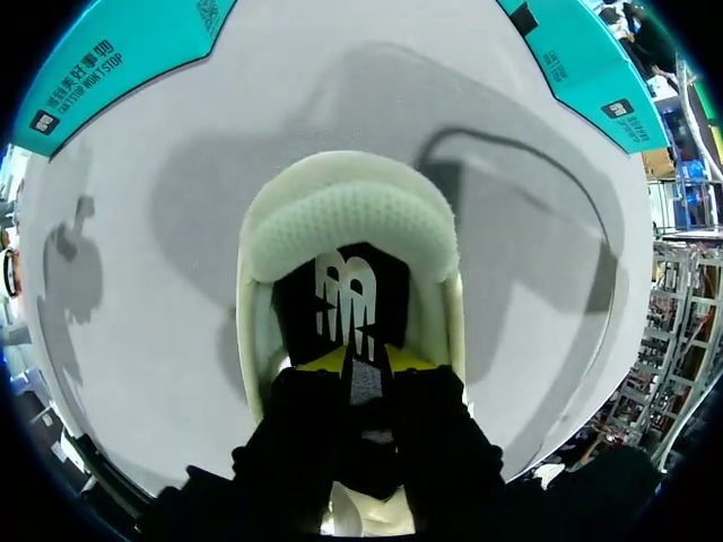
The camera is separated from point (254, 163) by one hundred forty-one millimetres.
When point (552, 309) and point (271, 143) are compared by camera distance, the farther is point (552, 309).
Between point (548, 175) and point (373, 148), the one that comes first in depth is point (373, 148).
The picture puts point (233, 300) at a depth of one hundred forty-three millimetres.
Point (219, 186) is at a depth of one hundred thirty-seven millimetres.
